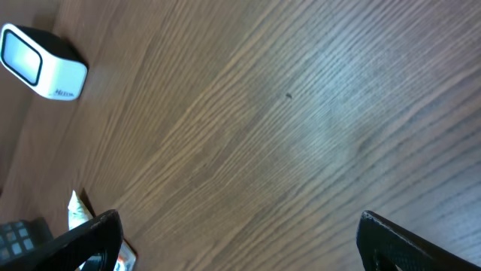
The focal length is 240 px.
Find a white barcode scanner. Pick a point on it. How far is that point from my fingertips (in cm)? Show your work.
Where the fingertips would meet: pixel (237, 224), depth ≈ 9.5 cm
White barcode scanner: pixel (40, 59), depth ≈ 40.8 cm
Ahead = object depth - fingertip depth = 40.8 - 9.5 = 31.3 cm
Right of the fingertips ≈ -33.3 cm
Down from the fingertips ≈ -16.2 cm
Distance = sqrt(ahead^2 + right^2 + down^2) = sqrt(31.3^2 + (-33.3)^2 + (-16.2)^2) = 48.5 cm
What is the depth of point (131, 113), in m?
0.400
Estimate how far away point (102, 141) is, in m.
0.458
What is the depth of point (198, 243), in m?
0.355
